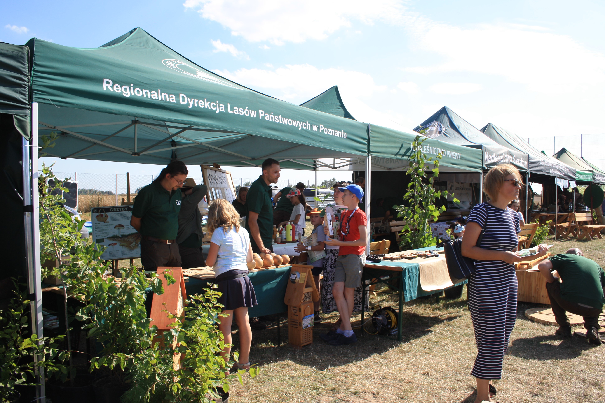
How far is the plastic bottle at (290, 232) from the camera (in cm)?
527.7
